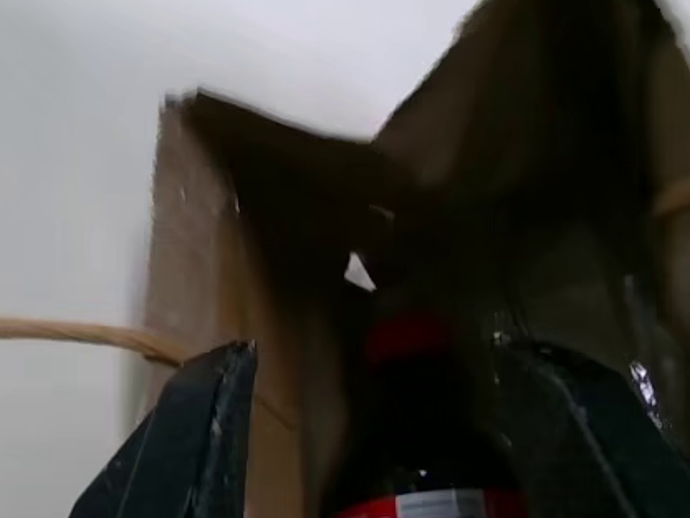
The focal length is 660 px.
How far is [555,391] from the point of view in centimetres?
7.9

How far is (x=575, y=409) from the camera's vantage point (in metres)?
0.07

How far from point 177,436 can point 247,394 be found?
0.048 feet

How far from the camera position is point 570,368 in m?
0.08

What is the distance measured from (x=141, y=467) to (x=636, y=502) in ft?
0.16

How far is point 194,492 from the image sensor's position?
62 mm

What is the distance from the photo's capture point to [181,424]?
71 mm

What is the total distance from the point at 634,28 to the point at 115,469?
0.11 metres

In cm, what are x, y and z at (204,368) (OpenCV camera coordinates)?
(-1.8, 1.4, 8.3)

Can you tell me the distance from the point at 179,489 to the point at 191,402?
13 mm

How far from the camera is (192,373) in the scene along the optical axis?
8.2 centimetres

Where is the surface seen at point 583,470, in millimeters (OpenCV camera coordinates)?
(25, 22, 69)

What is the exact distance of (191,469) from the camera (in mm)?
65

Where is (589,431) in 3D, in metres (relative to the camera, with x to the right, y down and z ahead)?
(0.026, 0.018, 0.070)

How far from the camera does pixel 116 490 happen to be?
0.208 feet

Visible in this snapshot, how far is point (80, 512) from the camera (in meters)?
0.06

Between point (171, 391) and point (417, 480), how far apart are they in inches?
3.22
